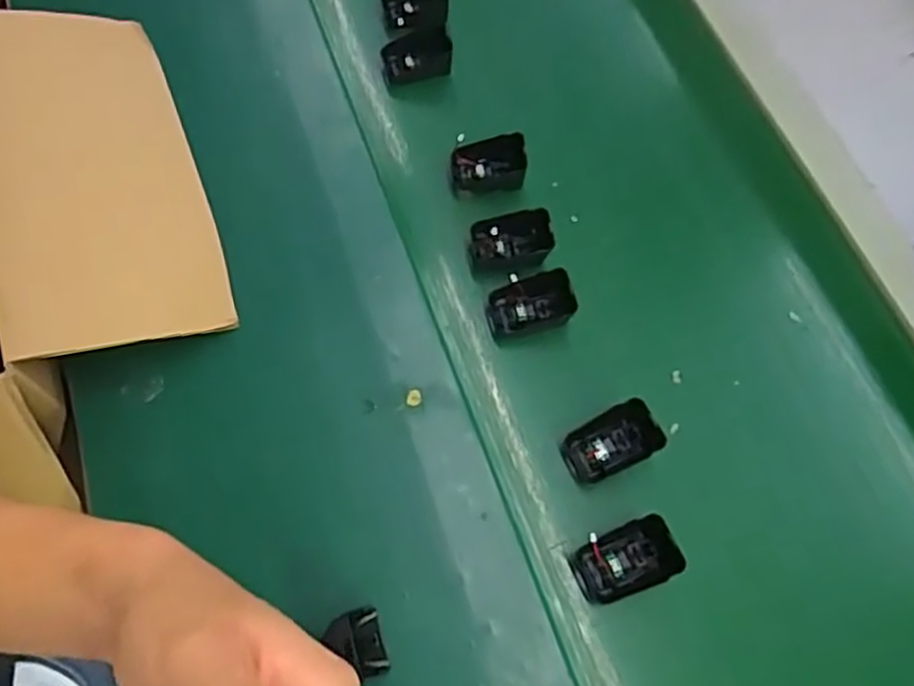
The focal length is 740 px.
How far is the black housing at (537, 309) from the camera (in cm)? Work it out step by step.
Endpoints: (486, 319), (573, 291)
Physical span ~ 7.7 cm
Apparent span = sqrt((573 - 486)**2 + (319 - 291)**2) = 91 px
Distance from the camera = focal length * physical span / apparent span = 740 * 7.7 / 91 = 62.6 cm
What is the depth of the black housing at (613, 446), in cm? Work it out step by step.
Endpoints: (566, 466), (654, 419)
Physical span ~ 7.8 cm
Apparent span = sqrt((654 - 566)**2 + (466 - 419)**2) = 100 px
Distance from the camera = focal length * physical span / apparent span = 740 * 7.8 / 100 = 57.7 cm
